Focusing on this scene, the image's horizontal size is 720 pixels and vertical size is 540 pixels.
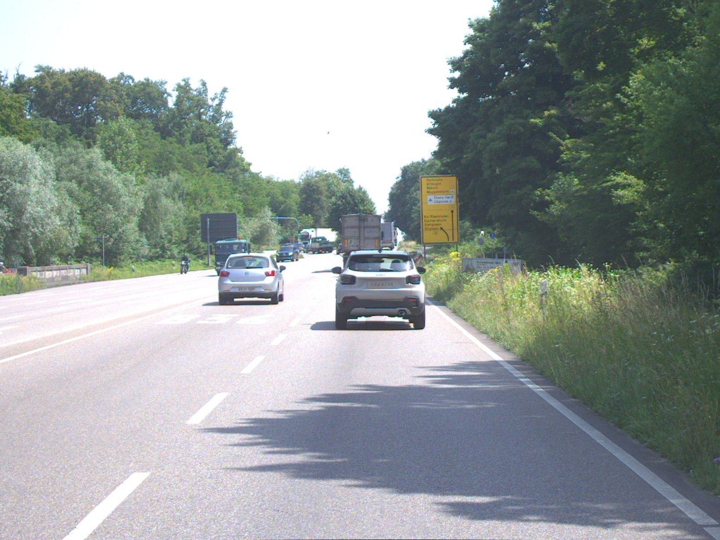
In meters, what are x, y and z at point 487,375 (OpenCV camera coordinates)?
(1.62, 1.33, 19.62)

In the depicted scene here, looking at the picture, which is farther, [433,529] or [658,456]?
[658,456]

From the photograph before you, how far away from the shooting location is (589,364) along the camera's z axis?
17.8 meters

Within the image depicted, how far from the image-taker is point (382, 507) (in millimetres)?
9349

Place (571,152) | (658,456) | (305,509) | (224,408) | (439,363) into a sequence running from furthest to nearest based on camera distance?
(571,152), (439,363), (224,408), (658,456), (305,509)

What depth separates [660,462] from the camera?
11.3 metres

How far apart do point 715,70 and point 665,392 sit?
27.7 metres

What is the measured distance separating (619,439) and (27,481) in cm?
498

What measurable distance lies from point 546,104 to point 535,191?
4.75 m

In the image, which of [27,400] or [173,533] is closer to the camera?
[173,533]

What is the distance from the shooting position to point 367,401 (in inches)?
637

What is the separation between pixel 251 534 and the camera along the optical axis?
27.8ft

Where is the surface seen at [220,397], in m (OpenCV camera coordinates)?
(-1.50, 1.37, 16.65)

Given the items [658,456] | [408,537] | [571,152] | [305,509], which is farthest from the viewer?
[571,152]

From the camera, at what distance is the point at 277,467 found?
11186mm

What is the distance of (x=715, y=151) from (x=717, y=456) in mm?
29999

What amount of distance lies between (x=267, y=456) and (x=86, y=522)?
9.55 feet

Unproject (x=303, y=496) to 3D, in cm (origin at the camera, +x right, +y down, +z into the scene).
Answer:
(-36, 143, 977)

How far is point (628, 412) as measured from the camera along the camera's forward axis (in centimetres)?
1321

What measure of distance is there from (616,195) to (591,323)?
148ft

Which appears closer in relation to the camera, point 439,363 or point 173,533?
point 173,533

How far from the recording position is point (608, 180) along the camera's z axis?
6298 centimetres

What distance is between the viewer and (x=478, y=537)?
8384mm
